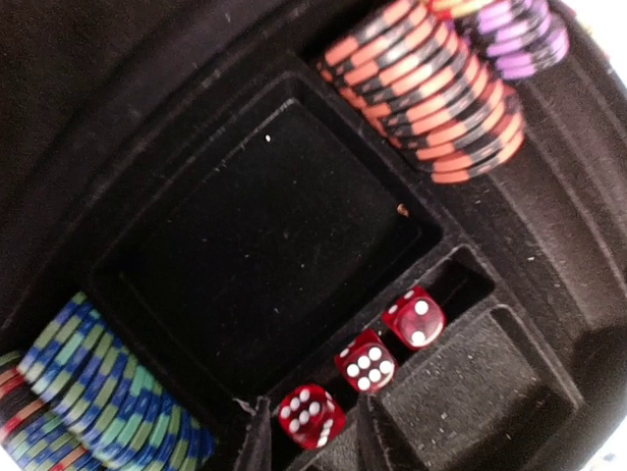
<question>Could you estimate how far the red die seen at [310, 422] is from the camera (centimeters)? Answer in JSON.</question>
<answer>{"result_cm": 9.8}</answer>
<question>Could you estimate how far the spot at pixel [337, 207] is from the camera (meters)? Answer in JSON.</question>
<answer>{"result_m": 0.115}</answer>
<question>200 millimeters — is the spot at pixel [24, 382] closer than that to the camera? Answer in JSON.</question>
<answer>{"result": true}</answer>
